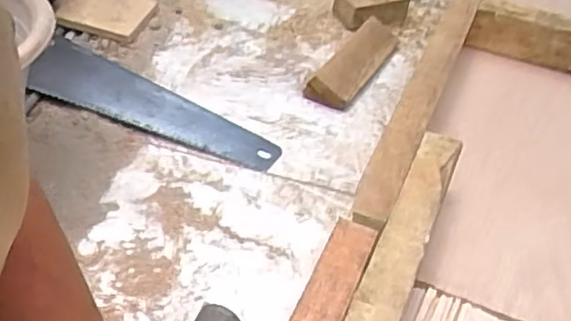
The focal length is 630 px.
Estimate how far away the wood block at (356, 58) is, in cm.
81.8
